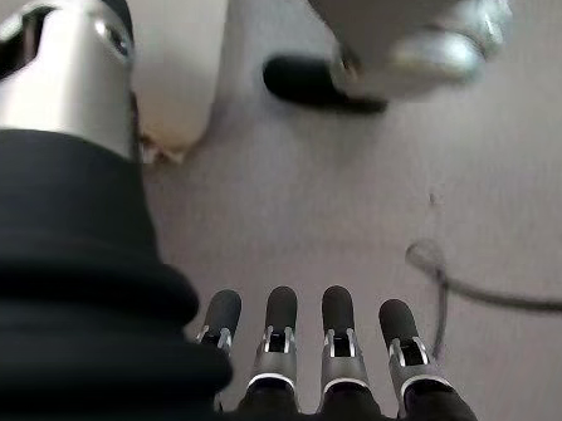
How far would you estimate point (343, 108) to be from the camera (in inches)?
20.51

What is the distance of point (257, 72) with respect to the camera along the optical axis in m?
0.51

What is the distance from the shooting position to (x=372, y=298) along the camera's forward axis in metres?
0.56

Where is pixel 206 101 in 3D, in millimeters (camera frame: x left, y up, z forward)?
(94, 139, 513)

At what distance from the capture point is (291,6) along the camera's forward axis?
50.1 cm

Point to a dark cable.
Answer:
[553, 306]

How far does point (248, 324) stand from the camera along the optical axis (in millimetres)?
566

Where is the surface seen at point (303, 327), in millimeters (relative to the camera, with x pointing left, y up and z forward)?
(-33, -170, 565)

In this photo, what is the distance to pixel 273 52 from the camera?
509mm

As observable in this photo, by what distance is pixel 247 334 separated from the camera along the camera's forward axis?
22.38 inches

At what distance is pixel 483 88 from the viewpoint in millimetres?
518
